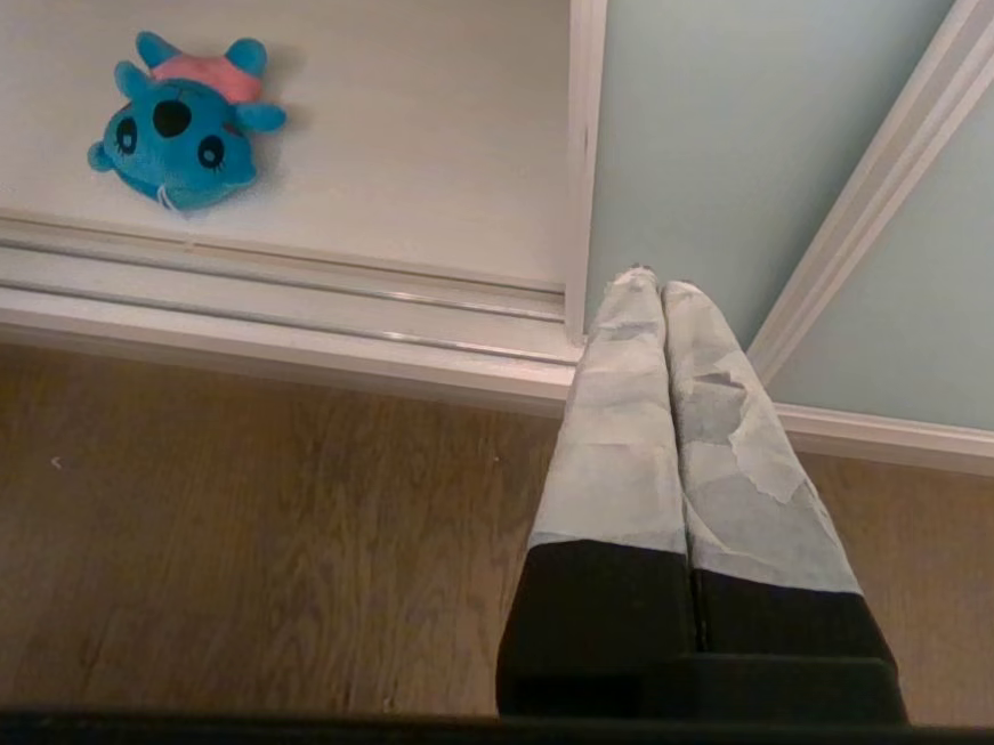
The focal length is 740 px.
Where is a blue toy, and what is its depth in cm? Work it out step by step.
Position in the image: (176, 151)
Opposite edges: (115, 74), (250, 144)
Apparent size = sqrt((250 - 115)^2 + (144 - 74)^2) = 152 px
Physical size: about 13.8 cm
Distance from the camera = focal length * physical size / apparent size = 740 * 13.8 / 152 = 67.2 cm
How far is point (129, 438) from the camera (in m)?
0.68
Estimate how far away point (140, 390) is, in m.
0.69
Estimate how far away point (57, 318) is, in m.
0.66
